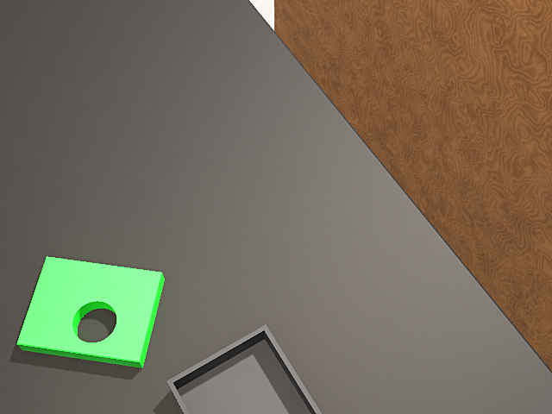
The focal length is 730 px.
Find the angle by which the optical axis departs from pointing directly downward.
30°.
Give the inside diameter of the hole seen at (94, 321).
2.5 centimeters.
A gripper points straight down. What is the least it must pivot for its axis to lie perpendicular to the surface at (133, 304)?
0°.
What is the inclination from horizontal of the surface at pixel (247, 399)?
0°.
